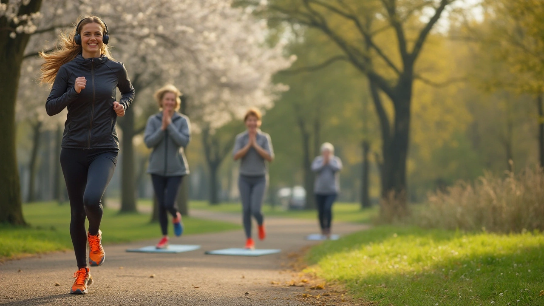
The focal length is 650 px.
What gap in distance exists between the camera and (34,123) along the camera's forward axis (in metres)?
33.0

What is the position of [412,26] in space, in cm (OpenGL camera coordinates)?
(601, 541, -2764)

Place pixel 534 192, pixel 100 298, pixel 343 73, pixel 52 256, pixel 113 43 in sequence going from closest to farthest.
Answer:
pixel 100 298 → pixel 52 256 → pixel 534 192 → pixel 113 43 → pixel 343 73

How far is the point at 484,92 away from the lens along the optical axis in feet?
64.0

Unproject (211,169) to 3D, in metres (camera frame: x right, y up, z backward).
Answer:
(-4.30, -1.17, -46.22)

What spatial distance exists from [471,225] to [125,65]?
1063 centimetres

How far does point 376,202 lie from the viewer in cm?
6494

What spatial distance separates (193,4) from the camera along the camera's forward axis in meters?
14.7

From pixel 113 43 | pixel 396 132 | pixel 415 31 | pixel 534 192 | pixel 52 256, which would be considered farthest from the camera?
pixel 415 31

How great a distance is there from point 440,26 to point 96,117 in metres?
16.9

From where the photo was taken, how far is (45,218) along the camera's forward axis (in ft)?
68.2

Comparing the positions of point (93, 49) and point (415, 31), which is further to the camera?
point (415, 31)

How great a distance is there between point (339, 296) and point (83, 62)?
3127mm

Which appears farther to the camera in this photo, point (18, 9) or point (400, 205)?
point (400, 205)

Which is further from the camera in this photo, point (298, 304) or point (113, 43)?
point (113, 43)

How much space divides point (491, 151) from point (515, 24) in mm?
16452

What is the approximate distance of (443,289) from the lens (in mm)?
5754

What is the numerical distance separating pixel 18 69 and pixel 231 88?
8.98 m

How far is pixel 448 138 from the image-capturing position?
1549 inches

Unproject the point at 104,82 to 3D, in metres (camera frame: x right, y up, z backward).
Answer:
(-1.44, 0.61, -5.56)

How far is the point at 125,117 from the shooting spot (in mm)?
23812

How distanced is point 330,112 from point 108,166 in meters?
31.9

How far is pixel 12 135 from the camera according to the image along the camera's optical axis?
37.9 ft
